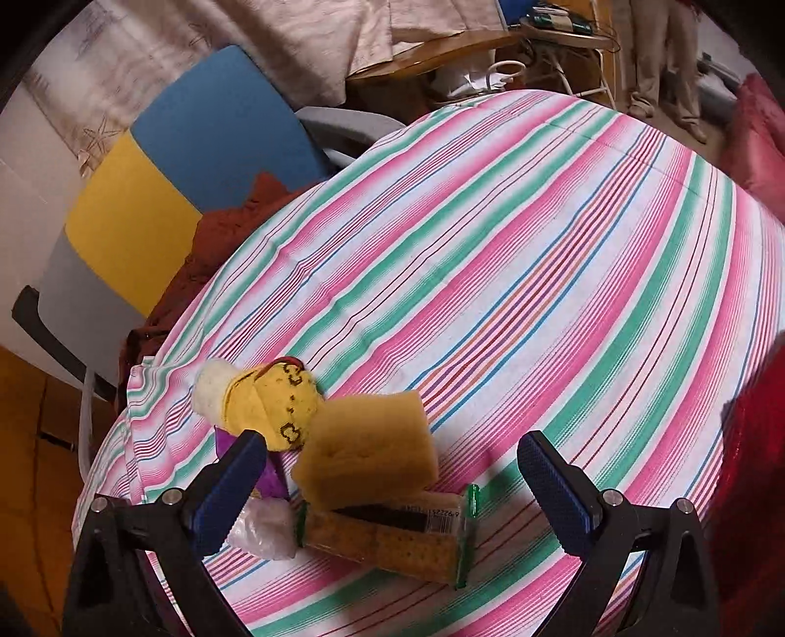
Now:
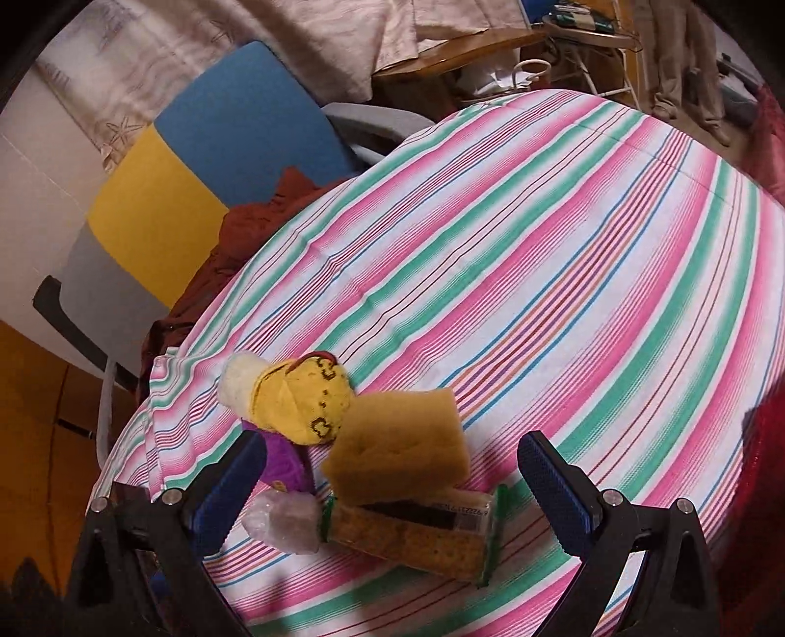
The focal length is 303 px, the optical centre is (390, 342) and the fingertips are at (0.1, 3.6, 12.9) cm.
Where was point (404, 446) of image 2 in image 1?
[373, 450]
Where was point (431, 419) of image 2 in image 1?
[398, 423]
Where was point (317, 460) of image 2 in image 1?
[288, 466]
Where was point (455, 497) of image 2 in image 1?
[425, 499]
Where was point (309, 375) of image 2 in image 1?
[276, 381]
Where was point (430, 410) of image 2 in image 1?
[397, 413]
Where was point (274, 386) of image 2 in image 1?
[244, 393]
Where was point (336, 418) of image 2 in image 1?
[304, 424]
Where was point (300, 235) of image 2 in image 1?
[270, 241]
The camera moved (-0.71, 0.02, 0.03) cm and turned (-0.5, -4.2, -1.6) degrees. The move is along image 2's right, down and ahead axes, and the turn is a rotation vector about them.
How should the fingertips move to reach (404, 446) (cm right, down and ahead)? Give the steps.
Same point in image 1: (373, 450)
Lens distortion: too large to triangulate
Depth ≈ 13.2 cm
Right of the camera ≈ 0.6 cm
Down from the camera ≈ 4.7 cm
From the fingertips = (right, down, depth) - fingertips = (0.6, 4.7, 13.2) - (0.1, 3.6, 12.9) = (0.5, 1.1, 0.3) cm
Between the fingers? maybe
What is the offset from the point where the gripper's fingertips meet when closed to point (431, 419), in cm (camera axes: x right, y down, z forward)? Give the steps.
Same point in image 1: (398, 423)
Lens distortion: too large to triangulate
Depth ≈ 14.2 cm
Right of the camera = (x - centre x) × depth / focal length = (431 - 390) × 14.2 / 303 = 1.9 cm
Down from the camera = (y - centre y) × depth / focal length = (419 - 342) × 14.2 / 303 = 3.6 cm
From the fingertips = (right, down, depth) - fingertips = (1.9, 3.6, 14.2) - (0.1, 3.6, 12.9) = (1.8, 0.0, 1.3) cm
Between the fingers? maybe
